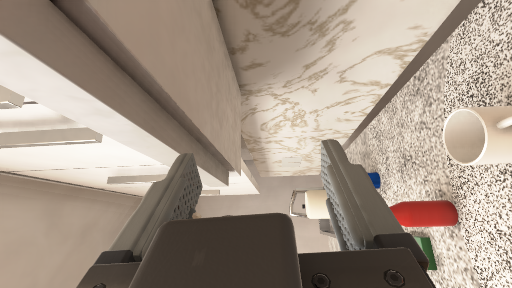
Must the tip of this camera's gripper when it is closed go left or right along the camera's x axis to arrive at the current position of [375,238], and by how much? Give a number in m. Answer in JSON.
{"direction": "right", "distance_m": 0.038}

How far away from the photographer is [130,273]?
0.231 ft

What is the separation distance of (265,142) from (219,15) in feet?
2.828

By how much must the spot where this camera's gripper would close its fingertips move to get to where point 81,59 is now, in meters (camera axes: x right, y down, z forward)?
(-0.121, -0.072, 0.008)

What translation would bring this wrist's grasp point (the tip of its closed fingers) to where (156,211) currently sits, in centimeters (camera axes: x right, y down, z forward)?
(-4.6, 1.7, -4.9)

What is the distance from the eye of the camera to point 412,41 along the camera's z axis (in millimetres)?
589

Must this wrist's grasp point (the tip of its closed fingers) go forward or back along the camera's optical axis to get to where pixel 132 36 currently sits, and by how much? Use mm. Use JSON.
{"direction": "forward", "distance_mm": 35}

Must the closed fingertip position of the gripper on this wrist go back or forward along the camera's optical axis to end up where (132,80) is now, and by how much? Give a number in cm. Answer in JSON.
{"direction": "forward", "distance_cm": 6.7}

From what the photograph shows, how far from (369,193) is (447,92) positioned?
0.623 m

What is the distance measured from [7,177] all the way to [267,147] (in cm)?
139.1

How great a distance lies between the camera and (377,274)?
6.1 cm

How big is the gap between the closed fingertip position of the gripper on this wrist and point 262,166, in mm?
1734

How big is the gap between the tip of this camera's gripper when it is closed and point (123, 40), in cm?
13.8

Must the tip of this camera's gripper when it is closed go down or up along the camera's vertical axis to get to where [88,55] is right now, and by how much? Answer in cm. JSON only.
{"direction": "up", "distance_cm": 7.7}

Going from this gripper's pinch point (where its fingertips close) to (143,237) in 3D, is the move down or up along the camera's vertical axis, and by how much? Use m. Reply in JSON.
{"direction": "down", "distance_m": 0.023}

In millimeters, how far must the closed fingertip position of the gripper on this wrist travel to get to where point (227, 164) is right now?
416

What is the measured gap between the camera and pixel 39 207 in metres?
1.435

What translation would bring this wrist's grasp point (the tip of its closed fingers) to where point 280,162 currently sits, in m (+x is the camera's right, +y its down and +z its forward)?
(0.178, 0.122, 1.612)

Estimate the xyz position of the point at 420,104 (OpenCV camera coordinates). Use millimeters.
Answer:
(453, -109, 666)

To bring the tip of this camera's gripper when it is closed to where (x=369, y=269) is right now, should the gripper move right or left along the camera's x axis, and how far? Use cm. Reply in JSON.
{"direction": "right", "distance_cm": 2.8}
